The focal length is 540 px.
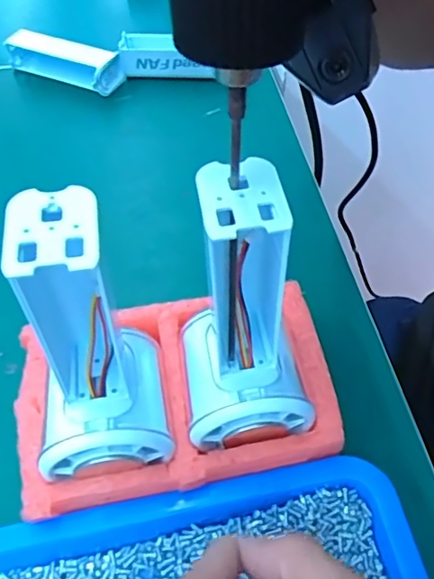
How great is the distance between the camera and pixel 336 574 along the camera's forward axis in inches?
6.65

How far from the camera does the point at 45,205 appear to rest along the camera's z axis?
16.2 cm

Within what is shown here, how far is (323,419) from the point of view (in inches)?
9.69

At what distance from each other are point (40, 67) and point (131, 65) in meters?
0.08

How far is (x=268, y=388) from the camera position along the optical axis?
0.756 ft

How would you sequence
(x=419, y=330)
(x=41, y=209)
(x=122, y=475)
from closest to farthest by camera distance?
1. (x=41, y=209)
2. (x=122, y=475)
3. (x=419, y=330)

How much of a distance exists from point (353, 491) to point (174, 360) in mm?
102

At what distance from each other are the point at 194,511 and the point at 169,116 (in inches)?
12.59

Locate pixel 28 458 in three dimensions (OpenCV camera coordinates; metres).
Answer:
(-0.082, 0.074, 0.244)

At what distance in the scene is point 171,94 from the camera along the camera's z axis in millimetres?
476

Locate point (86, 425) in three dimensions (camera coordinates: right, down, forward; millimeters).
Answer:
(-52, 54, 222)

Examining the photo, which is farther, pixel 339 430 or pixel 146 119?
pixel 146 119

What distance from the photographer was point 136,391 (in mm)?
236

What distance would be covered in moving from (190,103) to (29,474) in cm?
33.4

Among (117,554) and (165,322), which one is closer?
(117,554)

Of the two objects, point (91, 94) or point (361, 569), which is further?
point (91, 94)

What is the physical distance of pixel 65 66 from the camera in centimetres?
46.7

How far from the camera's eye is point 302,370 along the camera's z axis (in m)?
0.26

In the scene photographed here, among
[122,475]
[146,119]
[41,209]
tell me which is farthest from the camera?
[146,119]

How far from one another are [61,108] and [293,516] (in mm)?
387

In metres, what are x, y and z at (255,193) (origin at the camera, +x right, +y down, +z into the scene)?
(0.012, -0.029, 0.165)

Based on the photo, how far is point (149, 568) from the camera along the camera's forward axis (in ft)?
0.81

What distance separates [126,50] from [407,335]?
0.33 m
